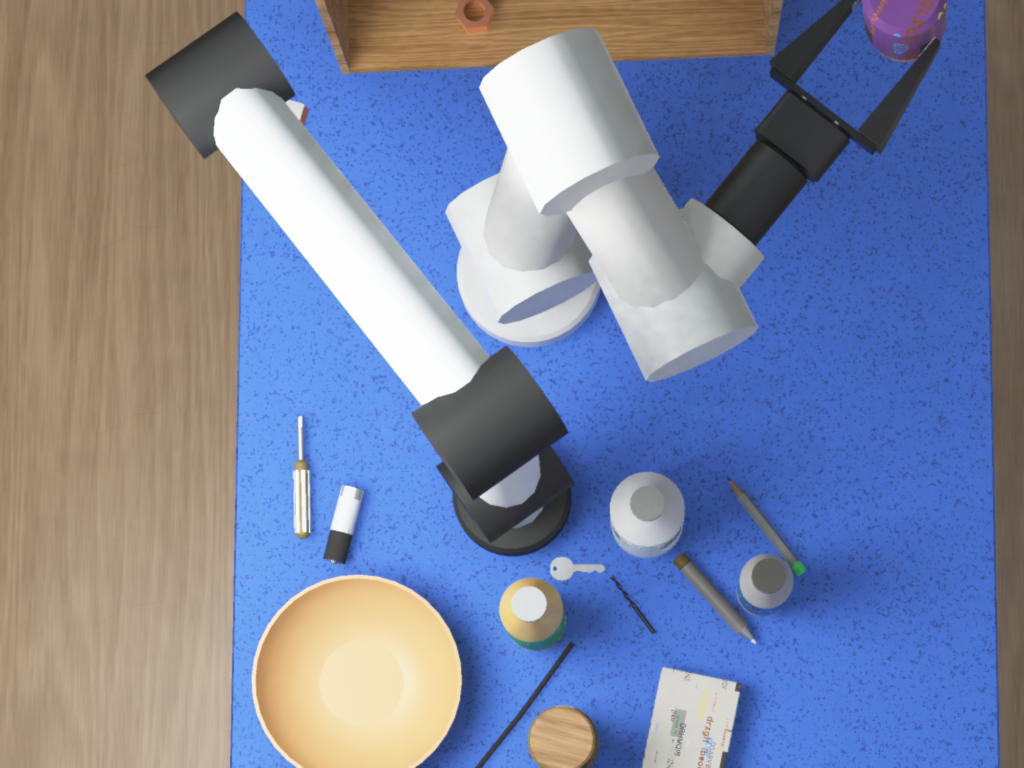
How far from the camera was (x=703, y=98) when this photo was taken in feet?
9.555

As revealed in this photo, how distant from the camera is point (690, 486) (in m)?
2.855

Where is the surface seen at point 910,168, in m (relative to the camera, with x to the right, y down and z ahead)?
(0.371, -0.201, 2.894)

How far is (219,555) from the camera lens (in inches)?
137.63

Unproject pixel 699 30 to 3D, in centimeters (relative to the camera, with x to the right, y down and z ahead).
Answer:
(17.6, -33.2, 291.5)

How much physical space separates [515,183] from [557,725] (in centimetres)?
51.3

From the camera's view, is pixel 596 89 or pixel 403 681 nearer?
pixel 596 89

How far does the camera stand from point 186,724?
3.467 metres

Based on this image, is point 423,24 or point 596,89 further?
point 423,24

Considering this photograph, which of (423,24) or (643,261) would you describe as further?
(423,24)

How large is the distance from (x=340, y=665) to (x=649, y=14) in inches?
26.51

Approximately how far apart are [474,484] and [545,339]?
0.532m

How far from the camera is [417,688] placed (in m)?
2.831

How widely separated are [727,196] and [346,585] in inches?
21.64

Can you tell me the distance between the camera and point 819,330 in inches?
113.12

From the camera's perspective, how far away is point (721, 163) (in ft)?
9.520

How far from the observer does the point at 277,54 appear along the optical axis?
2936mm
